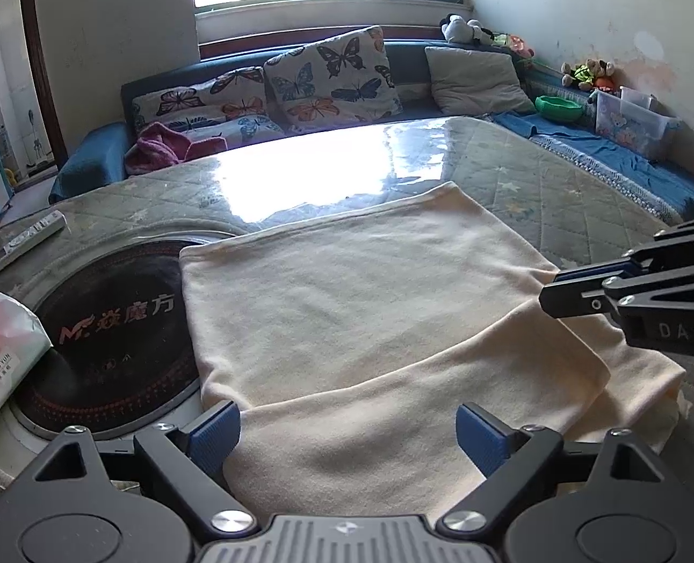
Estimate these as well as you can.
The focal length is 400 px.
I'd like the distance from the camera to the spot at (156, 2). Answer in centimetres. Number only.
136.1
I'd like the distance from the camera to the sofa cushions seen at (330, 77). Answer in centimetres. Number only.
166.9
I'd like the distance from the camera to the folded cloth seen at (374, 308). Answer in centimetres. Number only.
27.3
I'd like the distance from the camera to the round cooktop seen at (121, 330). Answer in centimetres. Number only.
27.5
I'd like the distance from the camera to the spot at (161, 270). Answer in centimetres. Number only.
33.4
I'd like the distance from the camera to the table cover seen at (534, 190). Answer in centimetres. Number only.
43.5
